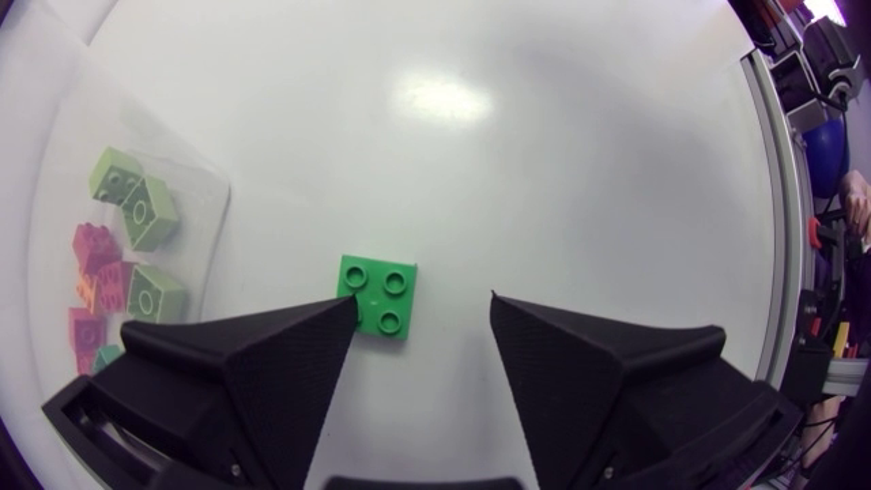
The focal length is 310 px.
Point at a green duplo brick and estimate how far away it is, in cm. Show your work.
Location: (376, 279)
Edges: (337, 291), (411, 303)
Size in the image = √((411 - 337)² + (303 - 291)²) = 75 px
Actual size ≈ 3.1 cm
Depth = focal length · actual size / size in the image = 310 · 3.1 / 75 = 12.8 cm
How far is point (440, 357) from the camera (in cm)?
13.6
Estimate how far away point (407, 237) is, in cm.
14.4
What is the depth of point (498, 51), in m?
0.160
